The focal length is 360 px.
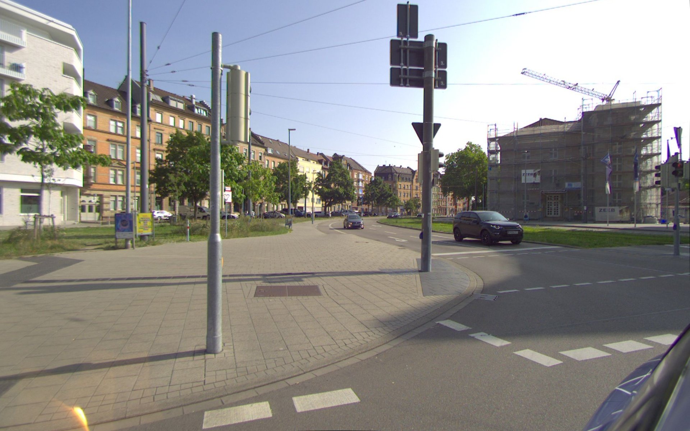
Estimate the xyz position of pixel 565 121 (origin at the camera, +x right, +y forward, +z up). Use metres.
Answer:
(34.33, 54.37, 13.20)

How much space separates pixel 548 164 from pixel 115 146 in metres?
64.5

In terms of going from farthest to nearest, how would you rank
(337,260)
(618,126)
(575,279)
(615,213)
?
(618,126) > (615,213) > (337,260) > (575,279)

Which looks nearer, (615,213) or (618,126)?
(615,213)

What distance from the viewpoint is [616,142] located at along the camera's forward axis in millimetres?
47830

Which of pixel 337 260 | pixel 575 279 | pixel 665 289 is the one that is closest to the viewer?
pixel 665 289

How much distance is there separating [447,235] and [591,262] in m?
13.2

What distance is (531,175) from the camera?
5239 cm

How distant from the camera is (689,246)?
14.3m

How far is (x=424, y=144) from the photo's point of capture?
9669 millimetres

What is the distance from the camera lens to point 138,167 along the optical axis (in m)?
56.3

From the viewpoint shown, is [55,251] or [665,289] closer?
[665,289]

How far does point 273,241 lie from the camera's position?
16514 millimetres

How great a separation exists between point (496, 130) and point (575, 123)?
36.9ft

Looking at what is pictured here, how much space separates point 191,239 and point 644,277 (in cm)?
1592

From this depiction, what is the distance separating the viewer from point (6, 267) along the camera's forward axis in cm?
851

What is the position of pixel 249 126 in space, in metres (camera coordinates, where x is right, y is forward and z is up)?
(-1.08, 4.25, 0.97)

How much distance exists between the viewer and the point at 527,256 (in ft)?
41.4

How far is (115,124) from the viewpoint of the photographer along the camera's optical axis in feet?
175

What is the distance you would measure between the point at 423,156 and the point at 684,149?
1009cm

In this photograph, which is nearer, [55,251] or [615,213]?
[55,251]

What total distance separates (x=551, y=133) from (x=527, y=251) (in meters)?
46.1

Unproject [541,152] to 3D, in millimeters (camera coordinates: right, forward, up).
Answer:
(29896, 53182, 8536)
